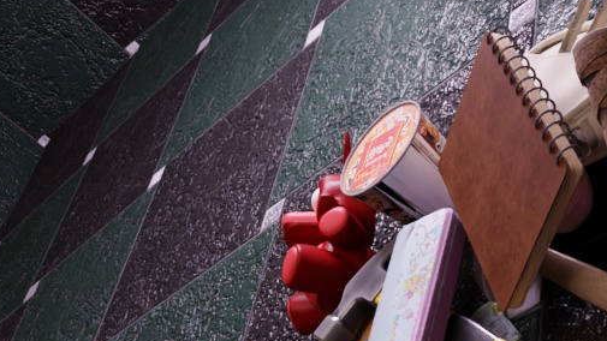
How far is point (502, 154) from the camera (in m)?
0.98
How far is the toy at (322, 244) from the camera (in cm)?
127.0
